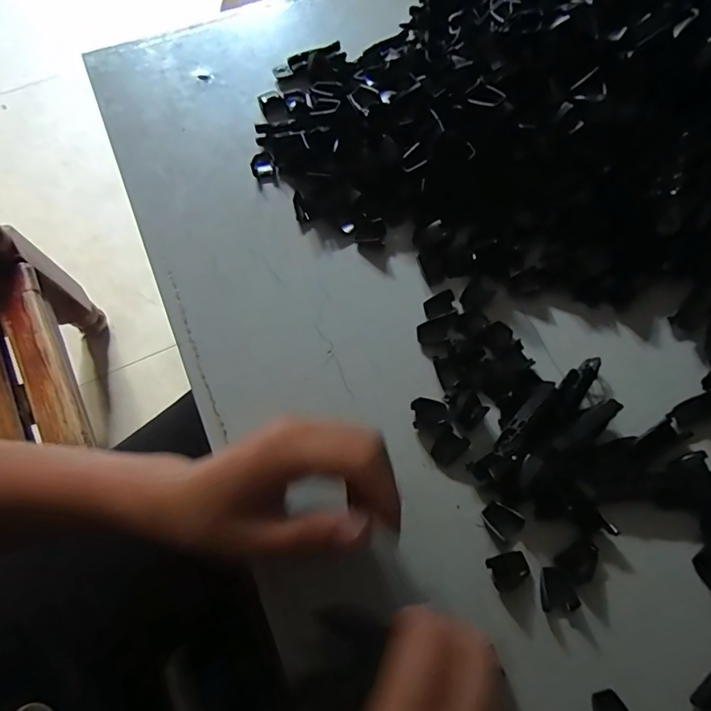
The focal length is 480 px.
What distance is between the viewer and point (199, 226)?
37.1 centimetres

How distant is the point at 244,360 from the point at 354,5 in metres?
0.360

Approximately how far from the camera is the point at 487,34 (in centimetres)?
36.4

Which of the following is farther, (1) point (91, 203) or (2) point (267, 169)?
(1) point (91, 203)

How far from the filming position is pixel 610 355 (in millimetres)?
337

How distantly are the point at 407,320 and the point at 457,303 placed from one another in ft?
0.127

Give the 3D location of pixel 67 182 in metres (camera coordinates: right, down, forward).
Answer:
(-0.618, -0.373, 1.039)

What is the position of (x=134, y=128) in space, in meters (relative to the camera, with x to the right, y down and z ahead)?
(-0.187, -0.192, 0.410)

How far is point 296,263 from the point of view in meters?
0.363

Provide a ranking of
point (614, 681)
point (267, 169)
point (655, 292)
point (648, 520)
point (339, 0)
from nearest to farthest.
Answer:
point (614, 681)
point (648, 520)
point (655, 292)
point (267, 169)
point (339, 0)

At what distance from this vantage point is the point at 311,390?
1.057 feet

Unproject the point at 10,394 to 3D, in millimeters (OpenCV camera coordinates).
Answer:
(-429, 49, 602)

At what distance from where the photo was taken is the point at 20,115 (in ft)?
3.993

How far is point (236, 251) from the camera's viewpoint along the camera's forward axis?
0.364 m

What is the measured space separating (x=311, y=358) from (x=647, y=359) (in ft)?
0.764

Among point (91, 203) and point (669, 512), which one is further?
point (91, 203)

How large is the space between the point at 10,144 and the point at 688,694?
4.686 feet

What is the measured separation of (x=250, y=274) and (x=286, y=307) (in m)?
0.039

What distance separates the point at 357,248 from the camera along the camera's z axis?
36.6cm

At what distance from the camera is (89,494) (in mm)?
252

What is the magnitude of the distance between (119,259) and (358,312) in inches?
32.16

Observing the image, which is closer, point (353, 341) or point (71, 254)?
point (353, 341)

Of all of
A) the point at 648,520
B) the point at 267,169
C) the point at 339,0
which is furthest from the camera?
the point at 339,0
